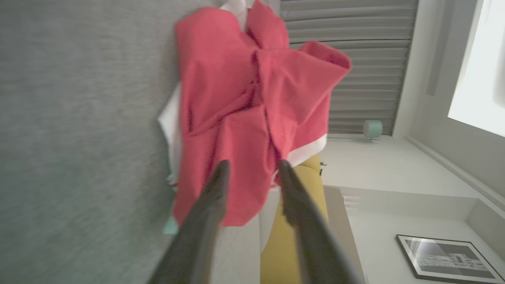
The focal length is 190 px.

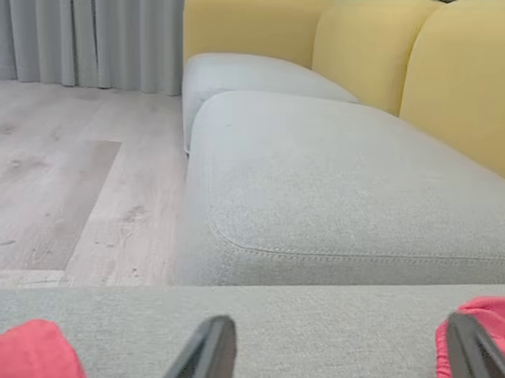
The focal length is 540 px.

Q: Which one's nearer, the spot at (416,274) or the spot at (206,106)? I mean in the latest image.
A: the spot at (416,274)
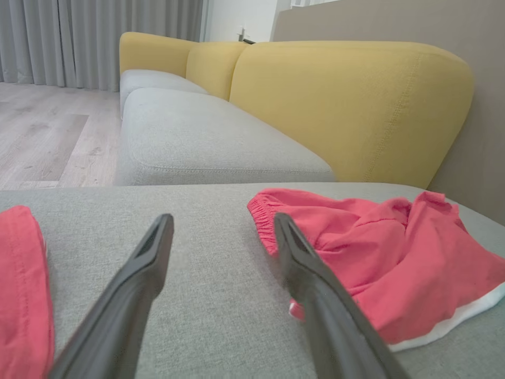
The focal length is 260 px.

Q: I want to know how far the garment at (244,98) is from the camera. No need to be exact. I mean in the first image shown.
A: about 138 millimetres
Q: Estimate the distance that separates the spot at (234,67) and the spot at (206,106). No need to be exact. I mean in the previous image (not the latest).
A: about 768 millimetres
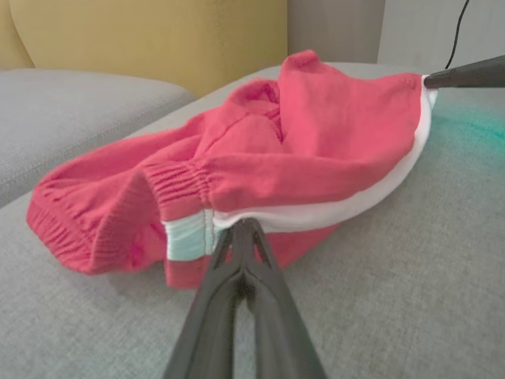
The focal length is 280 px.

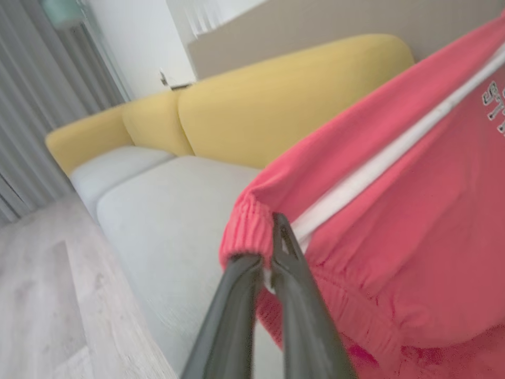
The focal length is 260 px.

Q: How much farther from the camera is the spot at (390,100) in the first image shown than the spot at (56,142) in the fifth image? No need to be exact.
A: 723 millimetres
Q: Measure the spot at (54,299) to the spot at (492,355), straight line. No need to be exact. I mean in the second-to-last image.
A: about 222 millimetres
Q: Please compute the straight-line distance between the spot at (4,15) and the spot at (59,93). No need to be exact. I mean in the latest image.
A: about 769 millimetres
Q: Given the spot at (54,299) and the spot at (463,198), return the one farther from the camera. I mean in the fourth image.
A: the spot at (463,198)
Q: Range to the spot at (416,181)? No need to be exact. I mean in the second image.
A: about 757 millimetres
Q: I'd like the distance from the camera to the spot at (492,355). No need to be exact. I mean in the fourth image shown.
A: about 120 millimetres
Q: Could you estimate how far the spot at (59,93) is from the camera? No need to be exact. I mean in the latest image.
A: about 2764 millimetres
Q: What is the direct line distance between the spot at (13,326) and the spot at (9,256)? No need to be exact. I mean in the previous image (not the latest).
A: about 69 millimetres
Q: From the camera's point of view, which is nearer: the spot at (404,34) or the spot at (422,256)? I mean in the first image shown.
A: the spot at (422,256)
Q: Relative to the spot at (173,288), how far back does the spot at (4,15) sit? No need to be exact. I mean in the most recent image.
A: about 1855 millimetres
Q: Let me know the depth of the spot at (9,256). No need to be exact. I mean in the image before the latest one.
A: about 183 millimetres
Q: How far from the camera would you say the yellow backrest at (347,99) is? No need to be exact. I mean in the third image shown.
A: about 799 millimetres
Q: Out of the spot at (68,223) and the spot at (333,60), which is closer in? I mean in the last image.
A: the spot at (333,60)
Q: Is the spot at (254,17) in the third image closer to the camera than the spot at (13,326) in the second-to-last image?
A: no
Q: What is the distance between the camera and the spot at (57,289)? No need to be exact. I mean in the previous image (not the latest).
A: about 152 millimetres
